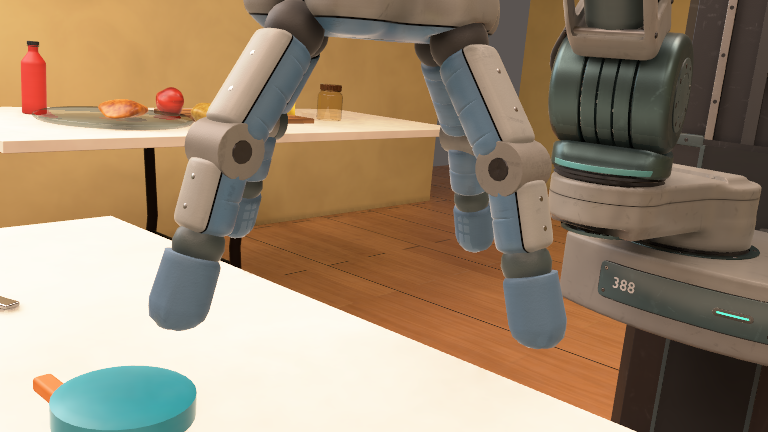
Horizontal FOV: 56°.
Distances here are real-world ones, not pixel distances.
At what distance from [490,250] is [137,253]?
326.2 centimetres

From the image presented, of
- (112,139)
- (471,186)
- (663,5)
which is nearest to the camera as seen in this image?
(471,186)

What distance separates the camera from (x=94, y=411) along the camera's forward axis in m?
0.291

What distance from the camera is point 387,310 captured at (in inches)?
114.57

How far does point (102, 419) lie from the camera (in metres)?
0.285

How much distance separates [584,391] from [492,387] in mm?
1867

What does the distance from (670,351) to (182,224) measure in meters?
0.923

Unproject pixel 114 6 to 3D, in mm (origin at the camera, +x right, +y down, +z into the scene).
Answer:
(-1219, -947, 3233)

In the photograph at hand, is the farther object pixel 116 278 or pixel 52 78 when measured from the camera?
pixel 52 78

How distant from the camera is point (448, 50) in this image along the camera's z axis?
10.66 inches

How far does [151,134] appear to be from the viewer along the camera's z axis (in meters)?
1.970

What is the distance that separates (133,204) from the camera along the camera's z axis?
3.506 meters

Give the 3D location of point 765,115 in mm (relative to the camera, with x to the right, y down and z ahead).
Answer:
(487, -128, 912)

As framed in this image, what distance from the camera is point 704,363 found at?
0.991m

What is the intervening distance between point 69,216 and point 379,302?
1.494 m

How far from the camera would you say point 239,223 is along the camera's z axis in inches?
15.02

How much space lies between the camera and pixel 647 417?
105.5cm

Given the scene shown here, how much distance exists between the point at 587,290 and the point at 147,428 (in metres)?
0.605

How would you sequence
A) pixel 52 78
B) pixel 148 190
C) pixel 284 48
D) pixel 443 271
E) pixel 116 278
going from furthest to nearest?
1. pixel 443 271
2. pixel 52 78
3. pixel 148 190
4. pixel 116 278
5. pixel 284 48

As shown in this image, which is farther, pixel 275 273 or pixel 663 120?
pixel 275 273

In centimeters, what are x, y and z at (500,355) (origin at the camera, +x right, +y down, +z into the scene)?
(41.6, 49.8, 255.1)

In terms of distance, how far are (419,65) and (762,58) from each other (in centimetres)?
408.5

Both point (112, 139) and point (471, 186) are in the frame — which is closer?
point (471, 186)
